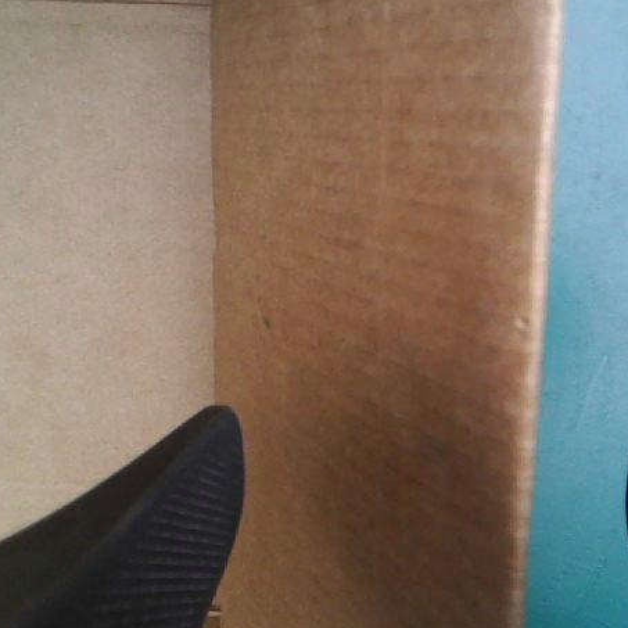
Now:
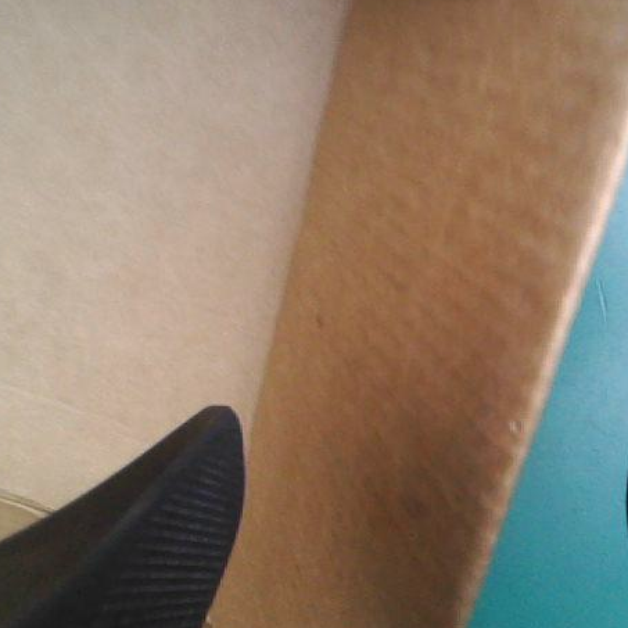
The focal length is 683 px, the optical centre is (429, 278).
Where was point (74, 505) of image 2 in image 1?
on the gripper
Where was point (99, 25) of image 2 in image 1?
out of view
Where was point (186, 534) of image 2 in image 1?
on the gripper
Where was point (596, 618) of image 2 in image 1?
out of view
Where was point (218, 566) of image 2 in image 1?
on the gripper
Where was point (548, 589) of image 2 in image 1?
out of view
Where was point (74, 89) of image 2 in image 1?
out of view
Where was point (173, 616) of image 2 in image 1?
on the gripper
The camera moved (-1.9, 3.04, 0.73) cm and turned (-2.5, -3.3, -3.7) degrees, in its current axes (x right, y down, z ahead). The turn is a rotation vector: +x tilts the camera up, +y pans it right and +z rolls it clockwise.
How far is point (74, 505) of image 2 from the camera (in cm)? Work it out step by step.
In image 1: it moves with the camera, so can't triangulate
Depth by eye ≈ 8.5 cm
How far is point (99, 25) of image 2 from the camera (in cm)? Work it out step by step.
In image 1: out of view, so can't triangulate
Depth by eye ≈ 19.4 cm
